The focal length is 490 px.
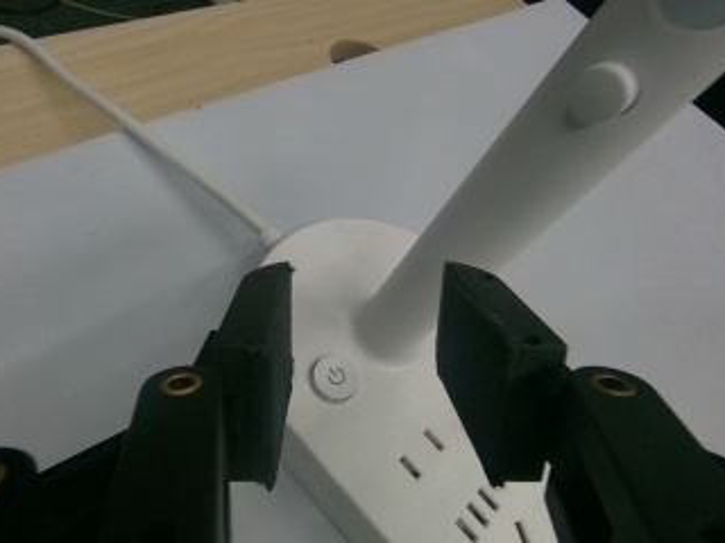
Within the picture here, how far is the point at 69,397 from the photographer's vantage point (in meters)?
0.15

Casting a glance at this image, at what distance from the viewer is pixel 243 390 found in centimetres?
7.3

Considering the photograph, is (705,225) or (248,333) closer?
(248,333)

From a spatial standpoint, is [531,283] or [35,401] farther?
[531,283]

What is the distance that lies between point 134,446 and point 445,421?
0.13 m

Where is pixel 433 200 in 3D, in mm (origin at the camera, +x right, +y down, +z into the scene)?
(37, -38, 267)

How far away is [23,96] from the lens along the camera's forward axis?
0.23 m

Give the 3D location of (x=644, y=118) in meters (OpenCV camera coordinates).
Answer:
(0.047, -0.026, 0.086)

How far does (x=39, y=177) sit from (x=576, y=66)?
19.9cm

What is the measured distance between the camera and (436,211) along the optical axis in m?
0.26

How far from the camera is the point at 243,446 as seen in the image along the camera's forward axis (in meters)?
0.07

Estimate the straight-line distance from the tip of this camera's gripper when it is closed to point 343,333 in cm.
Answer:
5.8

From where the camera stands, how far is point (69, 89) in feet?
0.80

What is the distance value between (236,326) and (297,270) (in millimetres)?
98

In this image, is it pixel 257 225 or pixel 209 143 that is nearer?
pixel 257 225

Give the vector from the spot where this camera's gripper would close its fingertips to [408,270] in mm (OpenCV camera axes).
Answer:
(11, -7, 19)

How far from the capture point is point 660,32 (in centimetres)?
7.6

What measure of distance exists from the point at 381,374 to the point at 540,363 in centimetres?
9.6

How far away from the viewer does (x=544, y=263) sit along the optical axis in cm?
27.2

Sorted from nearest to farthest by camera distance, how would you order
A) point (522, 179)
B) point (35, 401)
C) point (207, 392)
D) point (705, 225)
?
1. point (207, 392)
2. point (522, 179)
3. point (35, 401)
4. point (705, 225)

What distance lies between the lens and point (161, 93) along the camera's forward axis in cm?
26.7

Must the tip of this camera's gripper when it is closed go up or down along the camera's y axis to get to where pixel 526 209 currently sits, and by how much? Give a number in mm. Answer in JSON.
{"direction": "up", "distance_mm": 20}

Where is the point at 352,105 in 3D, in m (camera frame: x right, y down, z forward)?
(-0.006, -0.096, 0.284)

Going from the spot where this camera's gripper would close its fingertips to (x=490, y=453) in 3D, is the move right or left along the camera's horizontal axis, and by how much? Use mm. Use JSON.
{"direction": "right", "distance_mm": 20}

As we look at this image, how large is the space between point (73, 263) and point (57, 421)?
0.06m

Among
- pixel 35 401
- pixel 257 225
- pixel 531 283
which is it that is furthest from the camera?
pixel 531 283

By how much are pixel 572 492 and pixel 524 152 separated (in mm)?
61
